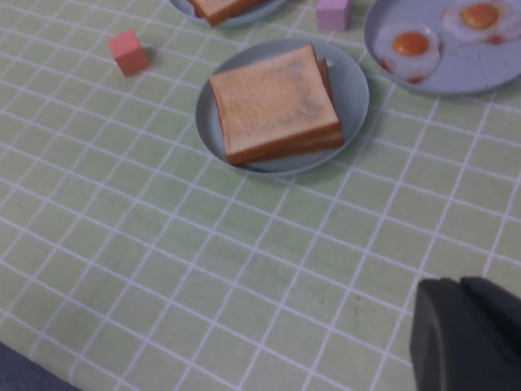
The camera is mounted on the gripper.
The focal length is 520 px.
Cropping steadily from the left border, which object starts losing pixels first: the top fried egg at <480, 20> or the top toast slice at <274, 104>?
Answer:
The top toast slice.
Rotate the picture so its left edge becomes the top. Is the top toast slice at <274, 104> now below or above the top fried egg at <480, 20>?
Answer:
Above.
